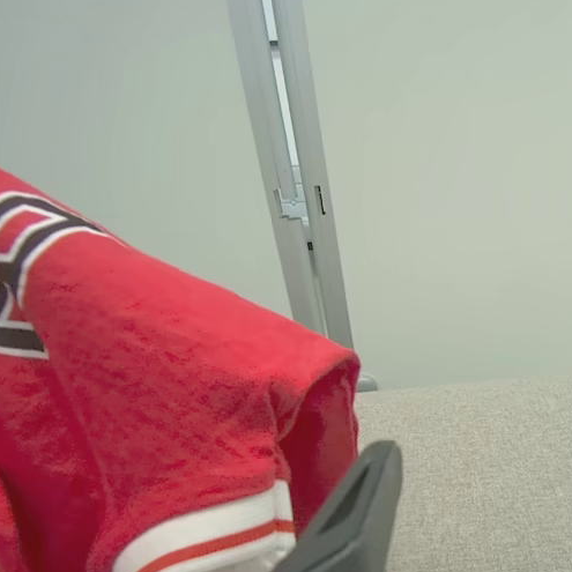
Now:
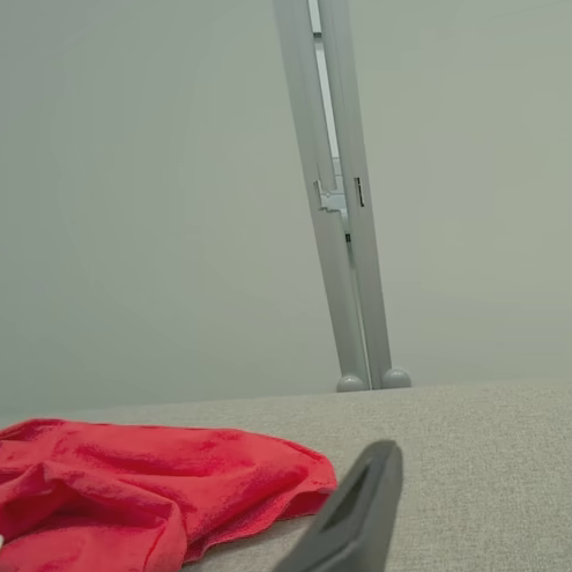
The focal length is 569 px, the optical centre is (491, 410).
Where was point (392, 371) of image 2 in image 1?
[360, 377]
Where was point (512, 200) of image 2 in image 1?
[472, 206]
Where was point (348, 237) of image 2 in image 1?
[310, 245]
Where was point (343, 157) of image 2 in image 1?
[303, 165]
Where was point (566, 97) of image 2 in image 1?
[521, 106]
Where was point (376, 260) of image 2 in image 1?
[338, 267]
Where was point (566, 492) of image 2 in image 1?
[521, 486]
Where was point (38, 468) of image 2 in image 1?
moved
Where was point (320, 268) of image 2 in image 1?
[283, 275]
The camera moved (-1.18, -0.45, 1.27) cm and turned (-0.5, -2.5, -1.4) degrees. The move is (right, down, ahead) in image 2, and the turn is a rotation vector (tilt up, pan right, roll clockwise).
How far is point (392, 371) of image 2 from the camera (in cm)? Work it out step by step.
In image 1: (360, 377)
Lens distortion: small
With the camera's turn undone = (360, 377) rotated by (0.5, 2.5, 1.4) degrees = (387, 369)
Disparity in x = 387 − 392 = -5 px, too small to triangulate
Depth ≈ 76.9 cm
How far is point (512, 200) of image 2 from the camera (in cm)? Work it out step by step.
In image 1: (472, 206)
Lens distortion: small
With the camera's turn undone = (472, 206) rotated by (0.5, 2.5, 1.4) degrees = (502, 200)
Disparity in x = 502 − 512 = -10 px
Pixels from centre = 502 − 491 = 11 px
Depth = (focal length × move right − pixels from centre × move ahead) ÷ disparity = (569 × (-1.18) − 11 × 1.27) ÷ (-10) = (-671.42 − 13.97) ÷ (-10) = -685.39 ÷ (-10) = 68.5 cm
